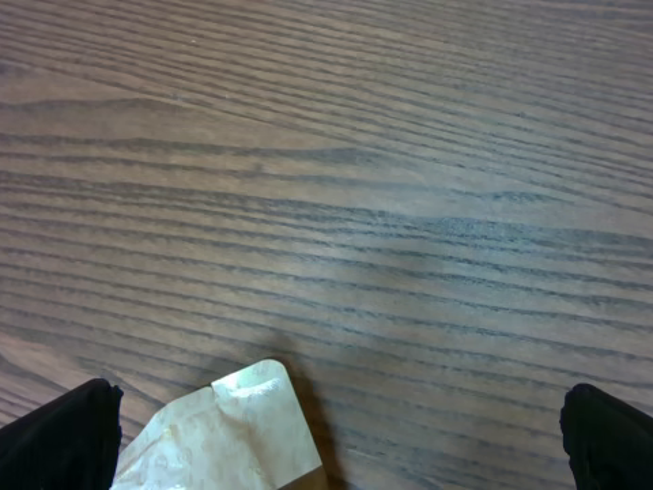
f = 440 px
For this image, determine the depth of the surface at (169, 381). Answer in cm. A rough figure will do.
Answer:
Around 19 cm
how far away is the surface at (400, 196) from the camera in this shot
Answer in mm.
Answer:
Around 183 mm
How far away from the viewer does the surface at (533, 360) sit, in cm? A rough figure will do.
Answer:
Around 17 cm
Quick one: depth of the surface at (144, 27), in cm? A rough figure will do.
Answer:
Around 21 cm
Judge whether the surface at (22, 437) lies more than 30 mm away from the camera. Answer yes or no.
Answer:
Yes
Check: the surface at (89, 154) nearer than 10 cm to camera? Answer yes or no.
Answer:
No
